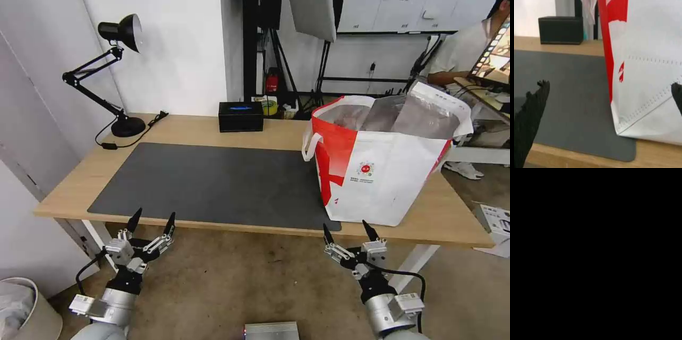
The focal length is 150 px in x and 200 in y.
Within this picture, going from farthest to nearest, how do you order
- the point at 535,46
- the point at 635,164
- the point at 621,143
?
the point at 535,46 → the point at 621,143 → the point at 635,164

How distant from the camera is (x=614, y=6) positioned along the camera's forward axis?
21.0 centimetres

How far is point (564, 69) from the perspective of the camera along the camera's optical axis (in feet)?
1.549

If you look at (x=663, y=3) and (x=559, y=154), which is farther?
(x=559, y=154)

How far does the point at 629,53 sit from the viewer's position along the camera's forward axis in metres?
0.204

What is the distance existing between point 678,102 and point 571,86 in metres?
0.301

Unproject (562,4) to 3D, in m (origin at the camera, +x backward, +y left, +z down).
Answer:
(-0.917, 0.222, -0.372)

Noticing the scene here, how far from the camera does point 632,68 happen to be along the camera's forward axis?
0.207 meters

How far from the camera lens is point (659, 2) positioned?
178mm

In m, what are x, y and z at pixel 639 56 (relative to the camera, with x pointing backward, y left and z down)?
(-0.200, -0.057, -0.028)

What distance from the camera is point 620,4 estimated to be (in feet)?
0.660

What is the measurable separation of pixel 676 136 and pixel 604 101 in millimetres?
155

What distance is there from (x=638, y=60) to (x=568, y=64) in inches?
13.64

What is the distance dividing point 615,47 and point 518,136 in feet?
0.554

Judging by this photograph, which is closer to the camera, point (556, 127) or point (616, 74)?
point (616, 74)

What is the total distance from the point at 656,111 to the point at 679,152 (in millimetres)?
64

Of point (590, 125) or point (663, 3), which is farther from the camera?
point (590, 125)

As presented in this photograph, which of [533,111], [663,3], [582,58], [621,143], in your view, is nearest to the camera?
[533,111]

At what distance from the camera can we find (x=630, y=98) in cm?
21.8

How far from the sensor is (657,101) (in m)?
0.205

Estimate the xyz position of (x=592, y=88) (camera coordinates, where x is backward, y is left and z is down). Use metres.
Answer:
(-0.375, 0.013, 0.008)

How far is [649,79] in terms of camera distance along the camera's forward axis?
0.202 m

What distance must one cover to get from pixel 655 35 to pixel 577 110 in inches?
7.28
